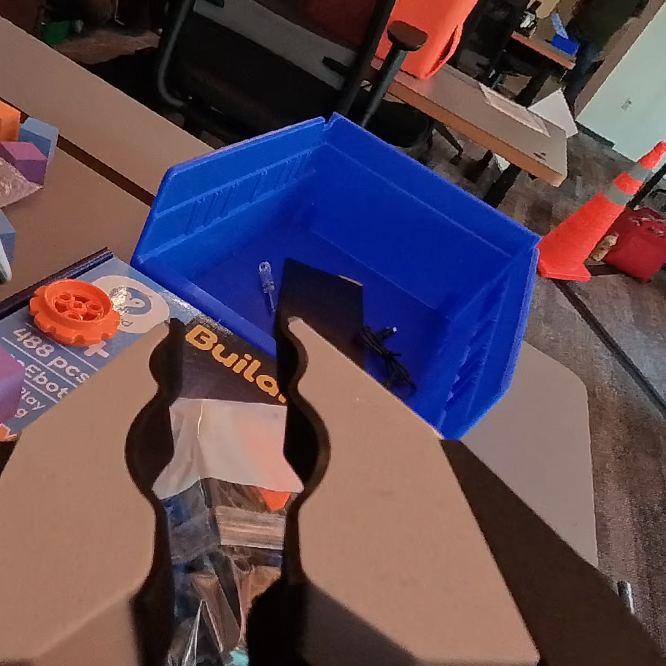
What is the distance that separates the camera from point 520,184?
4.656m

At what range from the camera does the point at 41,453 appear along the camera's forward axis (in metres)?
0.082

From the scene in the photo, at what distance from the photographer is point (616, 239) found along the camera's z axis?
3.861 meters

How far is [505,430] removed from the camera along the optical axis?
488 millimetres

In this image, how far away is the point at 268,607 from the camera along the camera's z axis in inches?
6.51

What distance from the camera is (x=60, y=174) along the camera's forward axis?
45.5 centimetres

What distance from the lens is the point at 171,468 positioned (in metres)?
0.191

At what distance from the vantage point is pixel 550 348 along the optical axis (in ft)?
8.532

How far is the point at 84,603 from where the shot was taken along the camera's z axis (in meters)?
0.062

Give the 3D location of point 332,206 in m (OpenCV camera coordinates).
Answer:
(-0.009, -0.116, 0.579)
